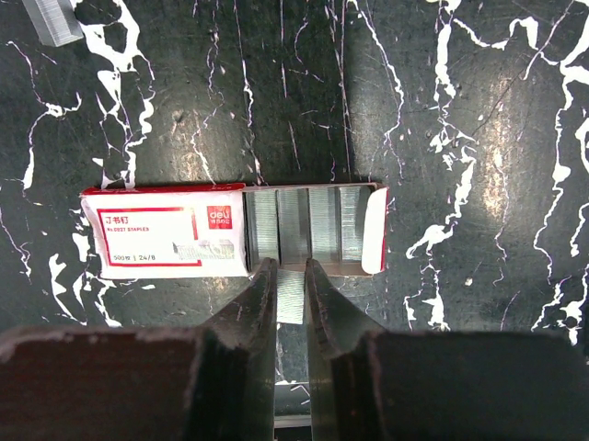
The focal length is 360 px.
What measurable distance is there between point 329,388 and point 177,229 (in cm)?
11.2

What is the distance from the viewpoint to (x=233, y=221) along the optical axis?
0.489 feet

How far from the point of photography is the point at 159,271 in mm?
158

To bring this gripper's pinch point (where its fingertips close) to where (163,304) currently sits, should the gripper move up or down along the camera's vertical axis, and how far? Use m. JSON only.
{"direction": "down", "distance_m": 0.020}

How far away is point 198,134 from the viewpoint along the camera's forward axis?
14.9 cm

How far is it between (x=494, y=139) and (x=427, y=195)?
34 mm

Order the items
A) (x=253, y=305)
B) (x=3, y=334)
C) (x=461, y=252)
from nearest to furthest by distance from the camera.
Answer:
(x=253, y=305) → (x=461, y=252) → (x=3, y=334)

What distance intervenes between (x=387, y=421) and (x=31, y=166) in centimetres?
17.9

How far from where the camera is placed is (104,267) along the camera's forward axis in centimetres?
15.9

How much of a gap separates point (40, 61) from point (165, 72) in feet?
0.162

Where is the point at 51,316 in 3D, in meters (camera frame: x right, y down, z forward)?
(-0.125, 0.047, 0.181)

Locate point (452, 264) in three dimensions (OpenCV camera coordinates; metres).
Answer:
(0.071, 0.018, 0.165)

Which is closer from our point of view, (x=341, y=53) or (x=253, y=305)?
(x=253, y=305)

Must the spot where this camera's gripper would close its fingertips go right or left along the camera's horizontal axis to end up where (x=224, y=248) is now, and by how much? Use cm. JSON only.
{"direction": "left", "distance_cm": 3.0}

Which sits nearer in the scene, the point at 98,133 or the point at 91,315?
the point at 98,133

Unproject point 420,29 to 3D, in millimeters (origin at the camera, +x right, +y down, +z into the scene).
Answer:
(46, -73, 133)

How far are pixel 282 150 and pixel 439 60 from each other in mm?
70

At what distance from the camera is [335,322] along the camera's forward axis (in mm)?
85

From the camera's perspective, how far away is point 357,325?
8.1cm

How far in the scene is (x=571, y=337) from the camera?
17.7 cm

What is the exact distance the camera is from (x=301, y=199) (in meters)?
0.150

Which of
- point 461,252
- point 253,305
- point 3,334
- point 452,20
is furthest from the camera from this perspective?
point 3,334

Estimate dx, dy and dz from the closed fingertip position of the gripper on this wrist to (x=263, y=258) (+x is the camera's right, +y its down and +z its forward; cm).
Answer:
(-1.3, -0.4, 1.1)

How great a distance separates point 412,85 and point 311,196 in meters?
0.059

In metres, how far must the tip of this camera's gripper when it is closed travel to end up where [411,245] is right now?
0.055

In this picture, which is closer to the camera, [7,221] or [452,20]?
[452,20]

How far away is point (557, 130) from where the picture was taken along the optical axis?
5.67 inches
